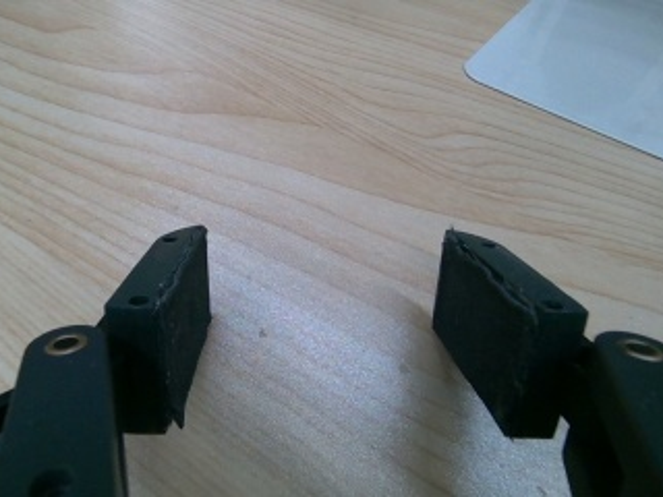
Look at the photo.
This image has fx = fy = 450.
Q: Checking: how far is the spot at pixel 264,195 from the spot at pixel 173,249? Report lengths in mm. Leave out the unit.
A: 51
Q: Checking: how far is the spot at pixel 206,293 from the spot at pixel 52,288? Report lengths in mm. Leave out the unit.
A: 42
Q: Checking: how far is the spot at pixel 185,177 from the spot at pixel 475,452? Report lengths in mm. Leave out the unit.
A: 103
